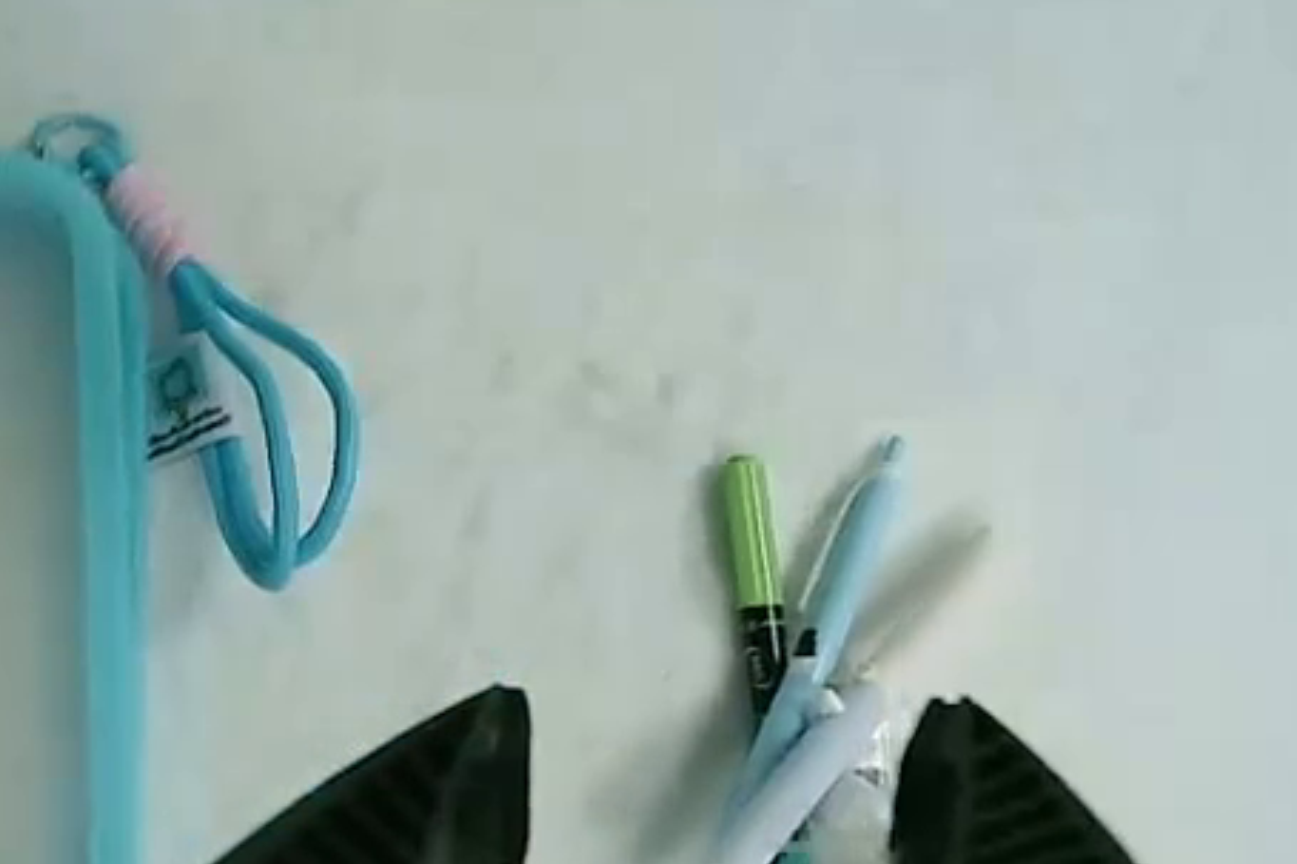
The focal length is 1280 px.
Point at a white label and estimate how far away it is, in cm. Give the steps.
Position in the image: (192, 414)
Edge pixels: (158, 355), (195, 451)
Apparent size = sqrt((195 - 158)**2 + (451 - 355)**2) = 103 px
Real size ~ 2.6 cm
Distance from the camera = focal length * real size / apparent size = 1280 * 2.6 / 103 = 32.3 cm
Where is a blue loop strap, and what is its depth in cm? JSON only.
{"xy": [269, 548], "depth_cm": 30.2}
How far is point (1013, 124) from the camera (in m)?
0.39
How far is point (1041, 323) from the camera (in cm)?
37.2
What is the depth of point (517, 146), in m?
0.35
